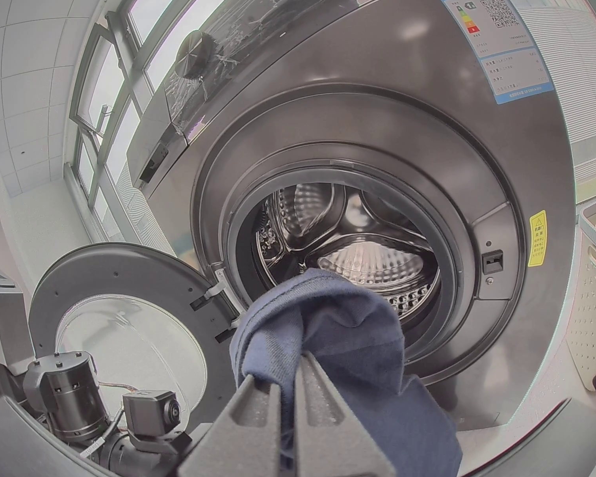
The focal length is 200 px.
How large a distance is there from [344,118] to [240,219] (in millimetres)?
175

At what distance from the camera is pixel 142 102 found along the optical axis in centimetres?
104.5

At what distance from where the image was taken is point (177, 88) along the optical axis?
199 millimetres

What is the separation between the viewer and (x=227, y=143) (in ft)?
0.717

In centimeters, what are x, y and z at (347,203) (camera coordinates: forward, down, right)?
(48.2, -8.3, 11.9)

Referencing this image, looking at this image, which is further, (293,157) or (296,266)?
(296,266)

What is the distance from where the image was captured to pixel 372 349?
0.088 m

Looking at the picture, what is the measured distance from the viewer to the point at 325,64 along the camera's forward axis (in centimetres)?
13.8

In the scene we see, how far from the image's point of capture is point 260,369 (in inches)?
2.39

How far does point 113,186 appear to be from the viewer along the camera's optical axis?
195.7 centimetres

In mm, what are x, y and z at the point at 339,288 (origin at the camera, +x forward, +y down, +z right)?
(81, 20, 17)

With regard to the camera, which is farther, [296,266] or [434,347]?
[296,266]

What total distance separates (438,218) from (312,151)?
132 millimetres

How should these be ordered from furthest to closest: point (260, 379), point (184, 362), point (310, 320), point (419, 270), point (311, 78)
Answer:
point (419, 270)
point (184, 362)
point (311, 78)
point (310, 320)
point (260, 379)

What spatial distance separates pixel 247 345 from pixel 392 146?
0.178 m

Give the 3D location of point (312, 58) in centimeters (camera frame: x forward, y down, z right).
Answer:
(13.9, -15.2, 1.4)

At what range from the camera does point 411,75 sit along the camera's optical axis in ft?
0.390

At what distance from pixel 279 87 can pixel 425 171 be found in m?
0.149

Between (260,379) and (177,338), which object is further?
(177,338)

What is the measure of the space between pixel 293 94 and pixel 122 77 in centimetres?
223.7

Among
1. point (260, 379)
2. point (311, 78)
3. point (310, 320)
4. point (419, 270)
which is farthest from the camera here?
point (419, 270)

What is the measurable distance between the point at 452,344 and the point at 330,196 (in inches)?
15.53

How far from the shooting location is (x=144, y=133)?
0.262m
